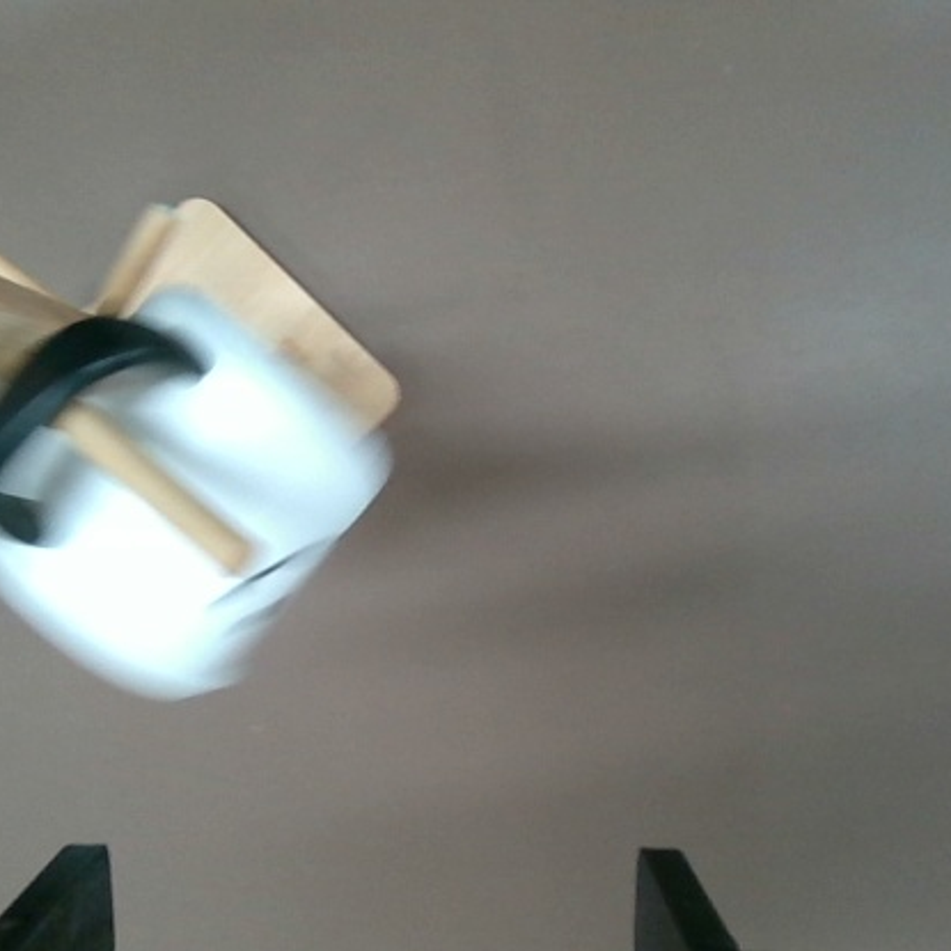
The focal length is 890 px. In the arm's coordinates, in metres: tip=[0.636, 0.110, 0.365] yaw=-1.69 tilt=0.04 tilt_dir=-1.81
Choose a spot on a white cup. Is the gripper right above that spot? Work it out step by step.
White cup: pixel (115, 590)
Spot straight below the gripper: (392, 606)
Error right in the image ≈ -0.071 m
Error up in the image ≈ 0.048 m
Image right, in the arm's axes = (cos(yaw), sin(yaw)) = (cos(-1.69), sin(-1.69)) = (-0.119, -0.993)
Image up, in the arm's axes = (-sin(yaw), cos(yaw)) = (0.993, -0.119)
Move = error right × image right + error up × image up = -0.071 × (-0.119, -0.993) + 0.048 × (0.993, -0.119) = (0.056, 0.065) m
New position = tip + move = (0.636, 0.110) + (0.056, 0.065) = (0.692, 0.175) m
Length of the move = √(0.056² + 0.065²) = 0.086 m
Lined up (within 0.02 m)? 0.086 ≥ 0.02, so no
